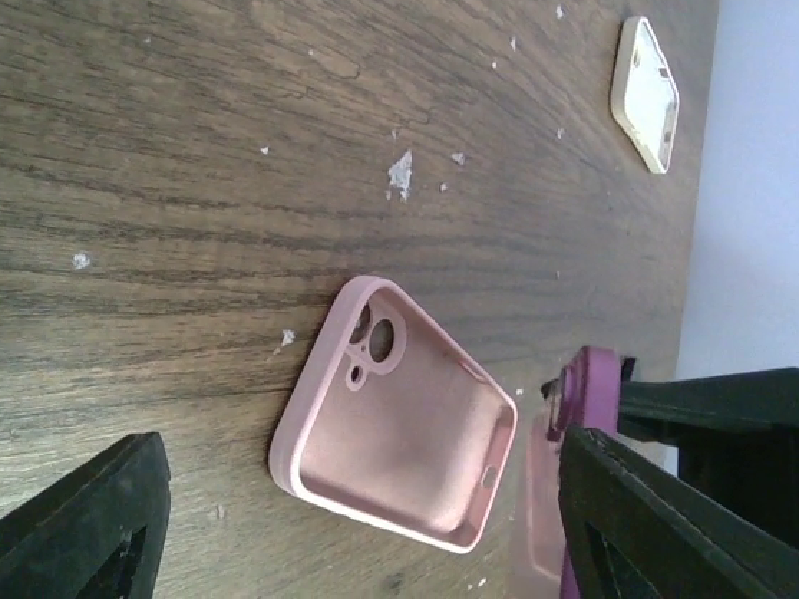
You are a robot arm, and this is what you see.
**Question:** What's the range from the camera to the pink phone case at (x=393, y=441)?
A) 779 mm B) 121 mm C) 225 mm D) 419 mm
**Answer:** C

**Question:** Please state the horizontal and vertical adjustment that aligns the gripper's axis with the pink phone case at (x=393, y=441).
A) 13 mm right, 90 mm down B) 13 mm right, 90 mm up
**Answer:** A

